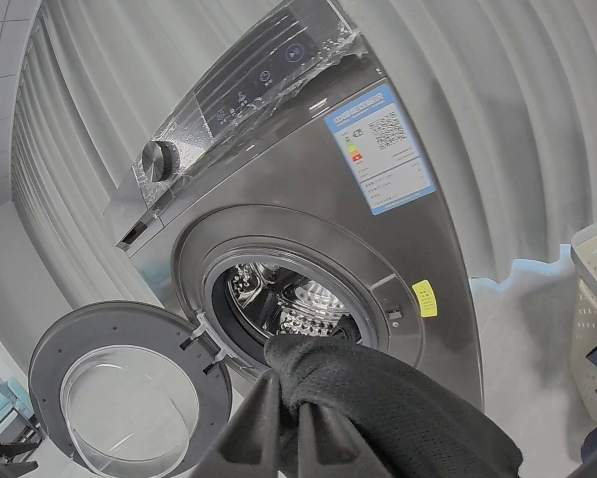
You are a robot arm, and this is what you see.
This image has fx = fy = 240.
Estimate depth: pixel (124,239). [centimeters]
About 43 centimeters

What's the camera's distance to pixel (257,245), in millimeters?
About 332 millimeters

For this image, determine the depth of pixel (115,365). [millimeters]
About 344 millimeters

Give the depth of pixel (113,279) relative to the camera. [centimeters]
About 158 centimeters

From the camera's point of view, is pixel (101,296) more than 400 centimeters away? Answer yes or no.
No

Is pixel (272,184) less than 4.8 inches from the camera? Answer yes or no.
No

